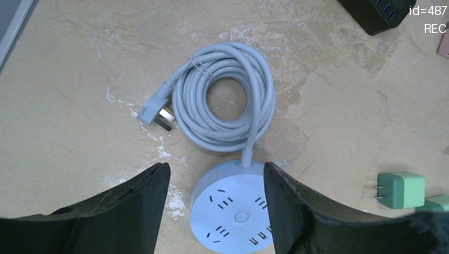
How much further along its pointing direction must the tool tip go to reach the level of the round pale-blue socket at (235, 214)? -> around 0.5 inches
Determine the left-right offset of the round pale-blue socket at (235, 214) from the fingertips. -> right 0.6 inches
